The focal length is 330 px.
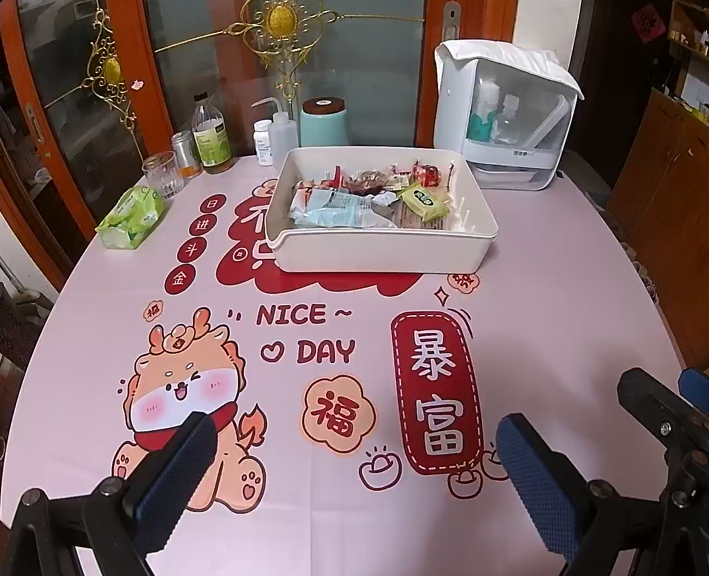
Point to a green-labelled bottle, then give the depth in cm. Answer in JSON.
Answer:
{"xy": [212, 139], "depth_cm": 62.6}

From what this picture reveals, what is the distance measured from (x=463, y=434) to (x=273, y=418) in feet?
0.70

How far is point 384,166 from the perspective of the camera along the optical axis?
23.33 inches

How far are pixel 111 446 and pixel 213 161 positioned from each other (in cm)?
60.3

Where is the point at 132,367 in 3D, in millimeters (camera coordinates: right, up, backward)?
(-309, -103, -379)

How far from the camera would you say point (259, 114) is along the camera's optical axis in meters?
0.70

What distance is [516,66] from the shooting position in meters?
0.44

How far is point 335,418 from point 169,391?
8.47 inches

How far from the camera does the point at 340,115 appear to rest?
0.61 metres

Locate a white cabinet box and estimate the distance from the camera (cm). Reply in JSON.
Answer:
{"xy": [507, 117], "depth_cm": 52.4}

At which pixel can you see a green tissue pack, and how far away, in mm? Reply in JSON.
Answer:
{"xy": [130, 217], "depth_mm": 543}

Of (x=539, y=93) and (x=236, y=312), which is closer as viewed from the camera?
(x=236, y=312)

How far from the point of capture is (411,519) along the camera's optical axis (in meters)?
0.27

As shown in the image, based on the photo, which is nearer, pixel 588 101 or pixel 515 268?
pixel 515 268

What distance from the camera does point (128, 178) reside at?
0.81 metres

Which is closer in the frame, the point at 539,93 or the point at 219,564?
the point at 219,564

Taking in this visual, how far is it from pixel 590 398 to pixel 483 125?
0.51 metres

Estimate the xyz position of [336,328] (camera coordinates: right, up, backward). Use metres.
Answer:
(-0.022, -0.051, -0.421)

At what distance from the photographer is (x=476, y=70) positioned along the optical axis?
0.46 m

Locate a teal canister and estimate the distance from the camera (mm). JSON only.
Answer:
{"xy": [326, 122], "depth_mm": 607}

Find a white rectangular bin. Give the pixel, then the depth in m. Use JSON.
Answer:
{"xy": [382, 253], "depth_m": 0.443}

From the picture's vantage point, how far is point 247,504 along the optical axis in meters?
0.28

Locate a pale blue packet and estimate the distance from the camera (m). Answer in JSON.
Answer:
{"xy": [339, 209], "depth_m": 0.408}
